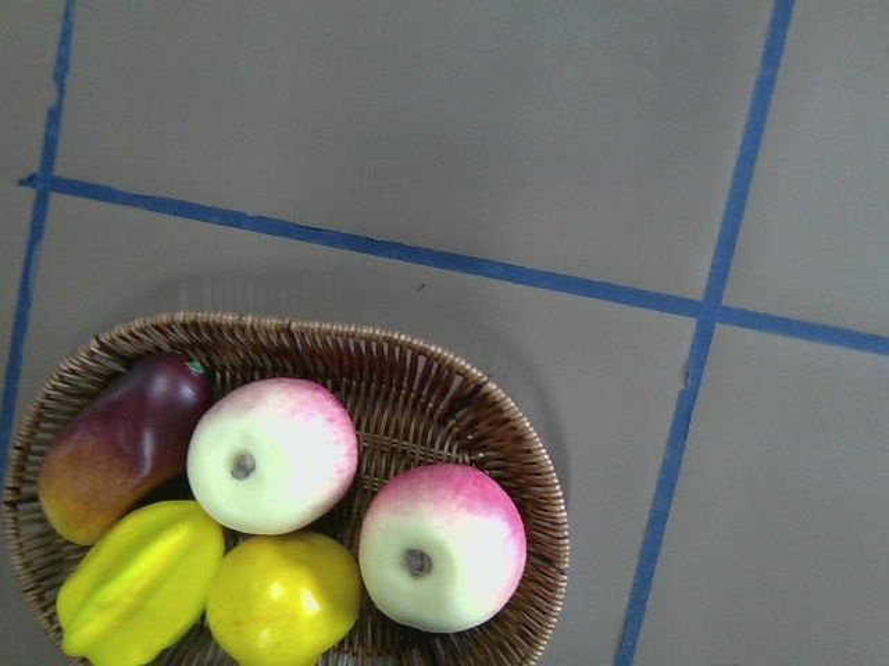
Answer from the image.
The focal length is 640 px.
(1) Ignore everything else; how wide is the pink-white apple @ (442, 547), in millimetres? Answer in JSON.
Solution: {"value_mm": 74}
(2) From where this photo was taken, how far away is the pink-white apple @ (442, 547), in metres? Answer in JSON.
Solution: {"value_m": 0.270}
